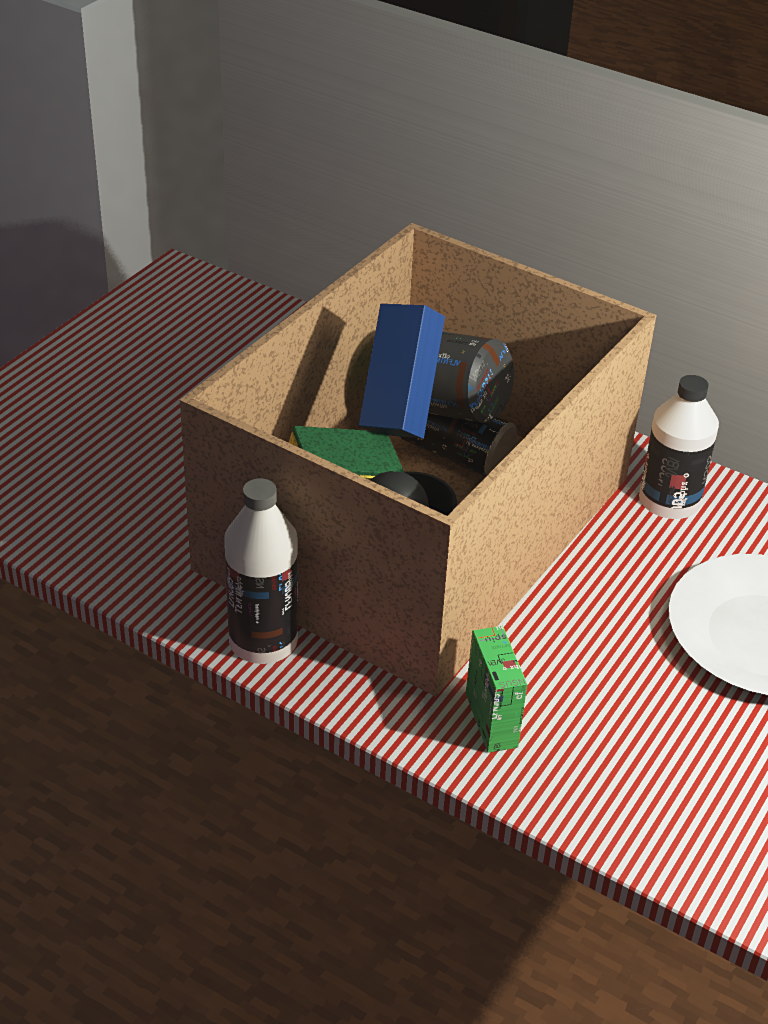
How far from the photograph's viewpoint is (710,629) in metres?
1.548

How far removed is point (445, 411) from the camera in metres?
1.632

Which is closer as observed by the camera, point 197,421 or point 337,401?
point 197,421

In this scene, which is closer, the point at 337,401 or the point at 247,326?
the point at 337,401

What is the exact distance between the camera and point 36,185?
228.2 centimetres

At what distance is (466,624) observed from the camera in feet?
4.804

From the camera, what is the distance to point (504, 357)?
1.630 metres

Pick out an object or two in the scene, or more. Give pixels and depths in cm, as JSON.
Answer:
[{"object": "bottle", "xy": [261, 578], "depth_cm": 142.0}]

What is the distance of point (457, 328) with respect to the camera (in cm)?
173.6

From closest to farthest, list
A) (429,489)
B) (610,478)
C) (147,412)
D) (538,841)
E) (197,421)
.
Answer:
(538,841), (197,421), (429,489), (610,478), (147,412)

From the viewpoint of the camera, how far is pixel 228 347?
1888mm

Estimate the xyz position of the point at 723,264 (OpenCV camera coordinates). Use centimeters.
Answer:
(38.8, -28.3, 176.2)

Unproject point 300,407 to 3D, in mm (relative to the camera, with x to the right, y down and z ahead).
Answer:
(-89, -111, 1634)

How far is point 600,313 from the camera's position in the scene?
1610 millimetres

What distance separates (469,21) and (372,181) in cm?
166.7

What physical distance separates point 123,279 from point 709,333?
952mm

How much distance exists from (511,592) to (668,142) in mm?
554

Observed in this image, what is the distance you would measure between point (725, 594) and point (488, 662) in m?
0.327
